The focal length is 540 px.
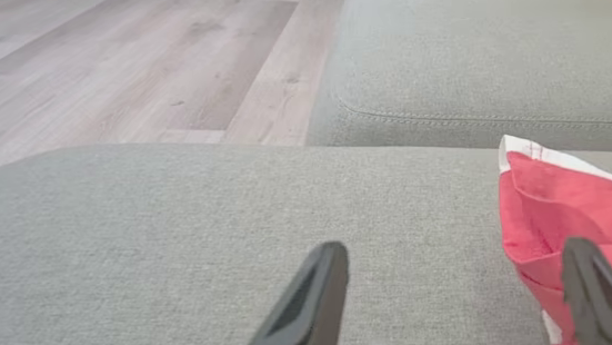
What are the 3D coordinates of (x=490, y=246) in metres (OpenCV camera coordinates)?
(0.100, 0.040, 0.285)

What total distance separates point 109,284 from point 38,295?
0.033m

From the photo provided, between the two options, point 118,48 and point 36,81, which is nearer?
point 36,81

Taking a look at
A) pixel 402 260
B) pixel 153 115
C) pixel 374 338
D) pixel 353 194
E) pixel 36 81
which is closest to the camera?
pixel 374 338

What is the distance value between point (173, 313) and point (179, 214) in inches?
3.56

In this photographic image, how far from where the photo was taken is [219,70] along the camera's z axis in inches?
65.69

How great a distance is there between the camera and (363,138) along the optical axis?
0.574 m

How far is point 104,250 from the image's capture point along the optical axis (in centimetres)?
32.6

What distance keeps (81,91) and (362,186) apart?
4.442ft

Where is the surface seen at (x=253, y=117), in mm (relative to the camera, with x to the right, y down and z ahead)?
(-117, -130, 1390)

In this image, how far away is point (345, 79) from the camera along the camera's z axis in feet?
2.109

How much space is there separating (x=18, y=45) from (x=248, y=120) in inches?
36.76

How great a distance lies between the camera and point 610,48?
644 millimetres

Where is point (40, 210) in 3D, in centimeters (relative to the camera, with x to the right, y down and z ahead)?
(-15.6, 2.4, 37.5)

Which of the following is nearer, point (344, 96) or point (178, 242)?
point (178, 242)

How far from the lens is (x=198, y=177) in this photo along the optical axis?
39.8 cm

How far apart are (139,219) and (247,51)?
1.514 meters

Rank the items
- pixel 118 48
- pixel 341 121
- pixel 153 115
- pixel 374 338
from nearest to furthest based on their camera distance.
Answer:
1. pixel 374 338
2. pixel 341 121
3. pixel 153 115
4. pixel 118 48

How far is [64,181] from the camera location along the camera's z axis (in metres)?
0.410

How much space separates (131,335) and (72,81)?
4.878 ft

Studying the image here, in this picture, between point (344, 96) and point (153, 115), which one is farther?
point (153, 115)

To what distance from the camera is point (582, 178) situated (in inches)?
8.50

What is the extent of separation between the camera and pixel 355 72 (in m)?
0.645
